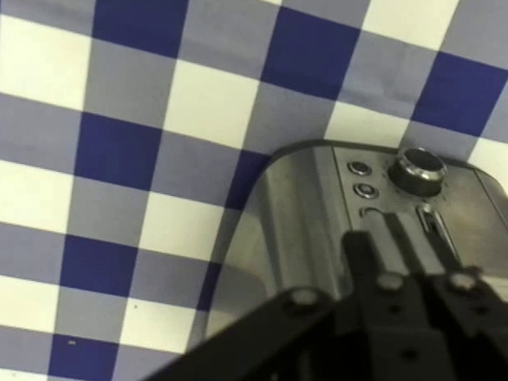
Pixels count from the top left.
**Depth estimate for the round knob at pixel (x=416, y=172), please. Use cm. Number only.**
29.1

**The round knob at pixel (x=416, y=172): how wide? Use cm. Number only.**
2.5

